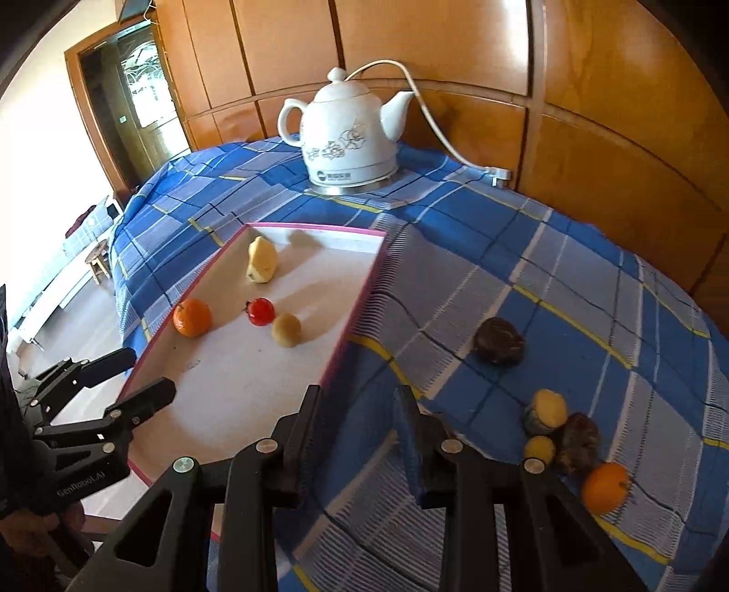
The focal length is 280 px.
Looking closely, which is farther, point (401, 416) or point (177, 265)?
point (177, 265)

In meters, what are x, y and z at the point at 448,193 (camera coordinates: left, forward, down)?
(-0.128, 0.358, -0.178)

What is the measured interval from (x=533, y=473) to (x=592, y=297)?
0.933 ft

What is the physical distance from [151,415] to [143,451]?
0.117 m

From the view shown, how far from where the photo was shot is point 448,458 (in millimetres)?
71

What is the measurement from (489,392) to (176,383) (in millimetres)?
280

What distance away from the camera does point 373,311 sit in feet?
0.766

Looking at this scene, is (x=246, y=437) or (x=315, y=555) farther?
(x=246, y=437)

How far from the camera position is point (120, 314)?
0.319 meters

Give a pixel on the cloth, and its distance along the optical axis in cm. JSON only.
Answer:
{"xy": [478, 283], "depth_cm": 26.2}

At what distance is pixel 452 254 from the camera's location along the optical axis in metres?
0.287

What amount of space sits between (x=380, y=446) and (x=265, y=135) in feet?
3.064

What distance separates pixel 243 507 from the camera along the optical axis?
1.99 inches

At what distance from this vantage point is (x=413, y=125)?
0.431m

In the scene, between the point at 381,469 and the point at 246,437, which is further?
the point at 246,437

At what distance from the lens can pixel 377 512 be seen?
0.150 meters

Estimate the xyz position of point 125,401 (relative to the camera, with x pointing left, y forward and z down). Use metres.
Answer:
(0.133, 0.114, 0.048)

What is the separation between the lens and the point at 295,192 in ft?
1.391
